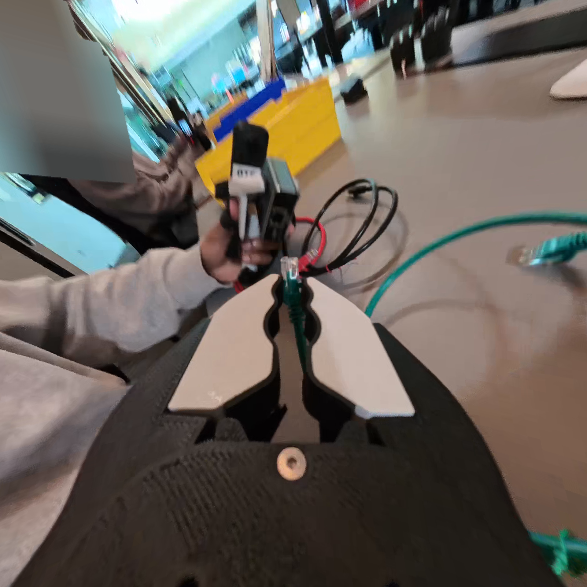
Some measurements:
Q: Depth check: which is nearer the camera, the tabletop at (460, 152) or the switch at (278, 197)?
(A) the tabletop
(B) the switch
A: B
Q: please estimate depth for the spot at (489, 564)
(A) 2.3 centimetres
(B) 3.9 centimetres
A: B
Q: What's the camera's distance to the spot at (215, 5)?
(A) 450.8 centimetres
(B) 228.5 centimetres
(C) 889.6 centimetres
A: A
